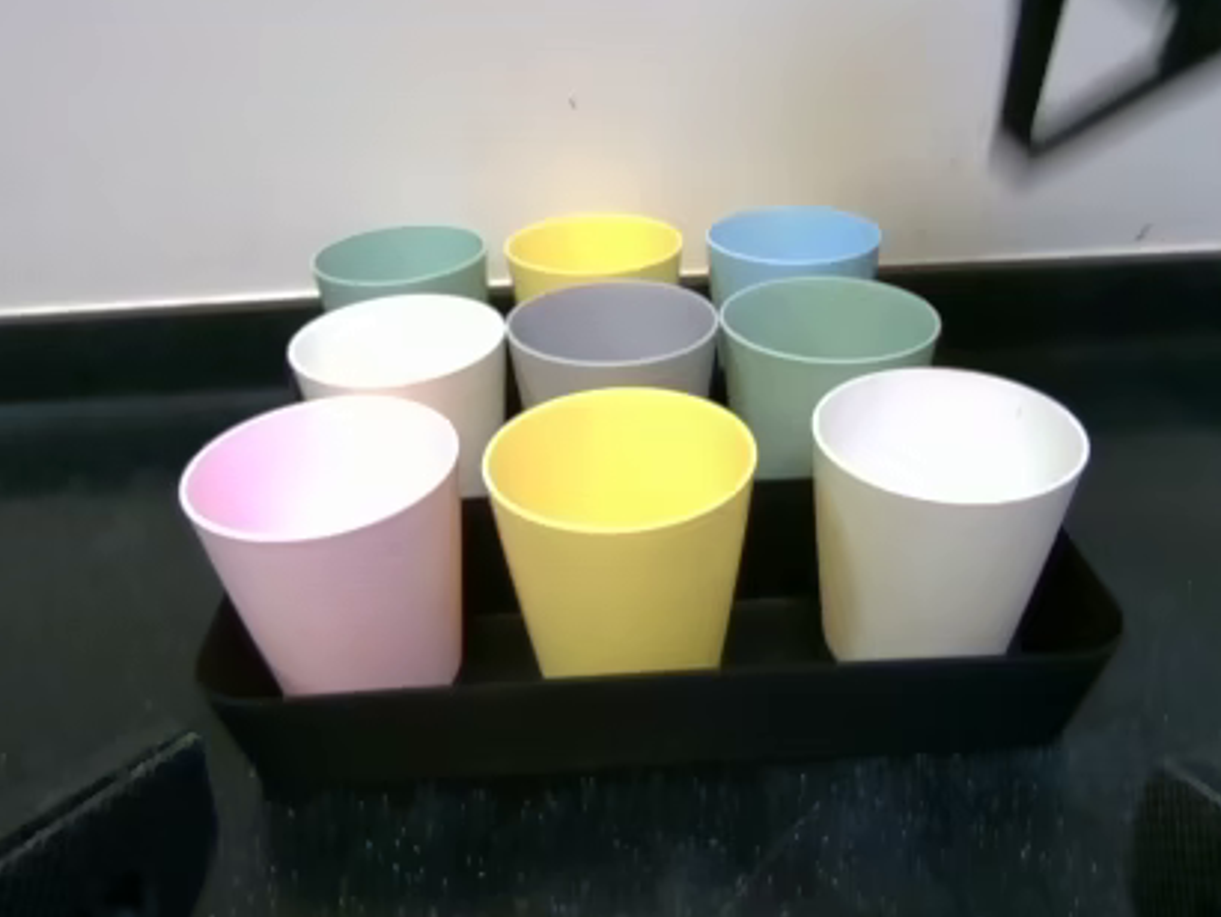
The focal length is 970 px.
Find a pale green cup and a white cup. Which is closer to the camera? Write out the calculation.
Pale green cup: at (823, 328), depth ≈ 37.1 cm
White cup: at (948, 448), depth ≈ 29.6 cm
Depths: 29.6 < 37.1
Answer: white cup
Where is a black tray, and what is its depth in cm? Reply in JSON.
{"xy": [790, 707], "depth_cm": 27.2}
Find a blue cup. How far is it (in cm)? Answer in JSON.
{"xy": [790, 239], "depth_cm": 44.5}
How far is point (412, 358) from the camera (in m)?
0.361
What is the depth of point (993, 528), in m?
0.254
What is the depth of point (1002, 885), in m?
0.250
